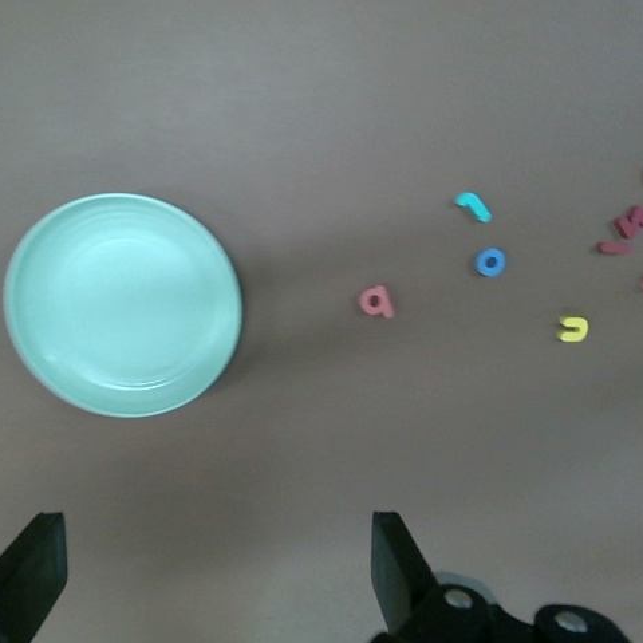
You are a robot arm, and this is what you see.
Estimate the camera's range to the green plate at pixel column 125, row 308. Round it. 0.46m
i wonder if the green plate at pixel column 125, row 308 is wider than 0.3m
Reply YES or NO. NO
